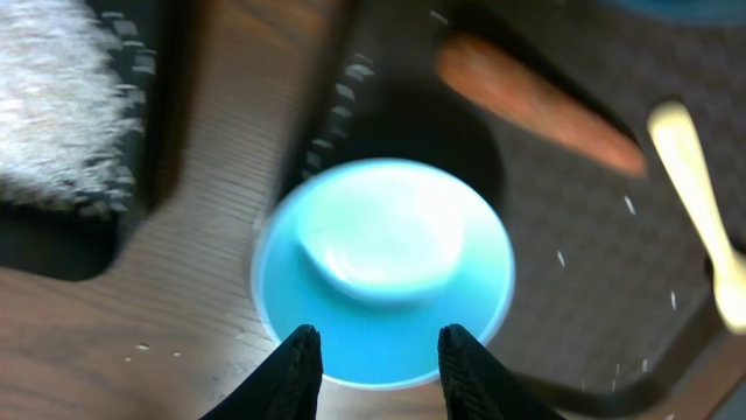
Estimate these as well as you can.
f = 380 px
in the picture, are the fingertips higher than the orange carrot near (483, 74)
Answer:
No.
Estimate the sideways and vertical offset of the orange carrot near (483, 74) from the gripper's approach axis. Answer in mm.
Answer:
In the gripper frame, pointing the fingers straight at the orange carrot near (483, 74) calls for a shift of 48 mm right and 53 mm up.
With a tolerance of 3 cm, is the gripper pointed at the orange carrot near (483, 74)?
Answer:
No.
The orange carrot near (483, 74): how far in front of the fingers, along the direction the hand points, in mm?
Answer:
Approximately 107 mm.
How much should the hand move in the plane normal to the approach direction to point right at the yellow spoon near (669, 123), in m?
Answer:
To center the yellow spoon near (669, 123) on the tool axis, the gripper moves 0.158 m right and 0.026 m up.
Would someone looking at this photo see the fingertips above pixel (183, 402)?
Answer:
Yes.
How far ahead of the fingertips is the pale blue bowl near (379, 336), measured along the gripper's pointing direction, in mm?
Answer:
Estimated 91 mm.
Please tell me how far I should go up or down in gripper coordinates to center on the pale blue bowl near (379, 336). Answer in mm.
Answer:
The up/down move of the end effector in its own frame that lines it up with the pale blue bowl near (379, 336) is 87 mm down.
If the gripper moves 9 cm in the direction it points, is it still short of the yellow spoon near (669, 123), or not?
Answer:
Yes.
